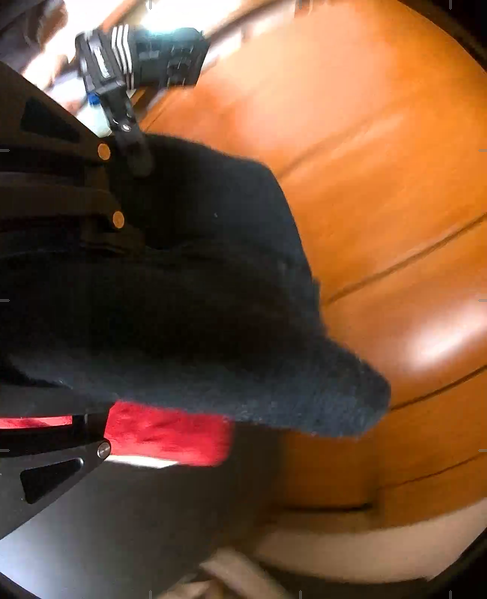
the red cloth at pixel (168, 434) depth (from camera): 6 inches.
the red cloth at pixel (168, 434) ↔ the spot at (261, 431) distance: 16 inches.
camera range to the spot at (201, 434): 7 inches.
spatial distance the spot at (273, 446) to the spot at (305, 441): 8 inches.
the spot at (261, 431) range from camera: 19 inches.
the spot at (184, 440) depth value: 7 inches.
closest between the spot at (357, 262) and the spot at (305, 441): The spot at (357, 262).
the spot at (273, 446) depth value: 19 inches.
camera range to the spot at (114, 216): 3 inches.
